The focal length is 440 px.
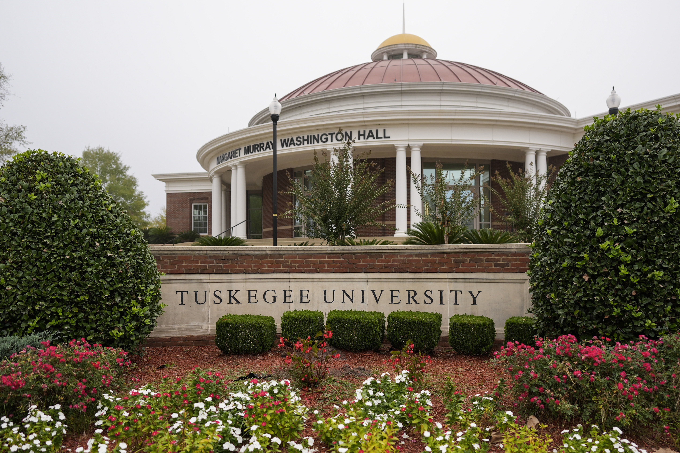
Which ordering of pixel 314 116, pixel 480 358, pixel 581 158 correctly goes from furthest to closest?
pixel 314 116 > pixel 480 358 > pixel 581 158

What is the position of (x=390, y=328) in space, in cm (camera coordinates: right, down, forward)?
(75, 150, 650)

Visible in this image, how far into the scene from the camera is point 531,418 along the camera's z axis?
157 inches

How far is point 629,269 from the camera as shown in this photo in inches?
190

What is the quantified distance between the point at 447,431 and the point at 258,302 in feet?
14.1

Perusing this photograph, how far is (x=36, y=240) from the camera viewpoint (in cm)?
538

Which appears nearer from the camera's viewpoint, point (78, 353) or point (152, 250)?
point (78, 353)

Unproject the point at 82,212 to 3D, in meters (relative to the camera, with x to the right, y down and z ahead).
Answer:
(-3.25, -0.17, 5.59)

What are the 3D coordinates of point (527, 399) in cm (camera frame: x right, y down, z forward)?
(174, 161, 410)

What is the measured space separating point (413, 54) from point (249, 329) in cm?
3030

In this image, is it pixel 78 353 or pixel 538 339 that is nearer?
pixel 78 353

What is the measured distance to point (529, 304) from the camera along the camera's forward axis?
7.04 m

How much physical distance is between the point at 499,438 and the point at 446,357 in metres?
2.83

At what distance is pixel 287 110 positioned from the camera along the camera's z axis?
2506cm

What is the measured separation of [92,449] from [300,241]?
609 inches

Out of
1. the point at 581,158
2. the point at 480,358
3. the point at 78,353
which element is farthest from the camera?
the point at 480,358

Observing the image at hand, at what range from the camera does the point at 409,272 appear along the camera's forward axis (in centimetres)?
735

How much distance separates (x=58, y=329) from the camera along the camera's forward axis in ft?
17.8

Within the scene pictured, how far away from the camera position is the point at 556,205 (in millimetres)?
5426

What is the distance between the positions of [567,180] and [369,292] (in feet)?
11.3

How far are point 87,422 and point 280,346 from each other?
2.79 m

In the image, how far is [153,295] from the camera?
6.01 metres

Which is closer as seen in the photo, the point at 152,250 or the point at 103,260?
the point at 103,260
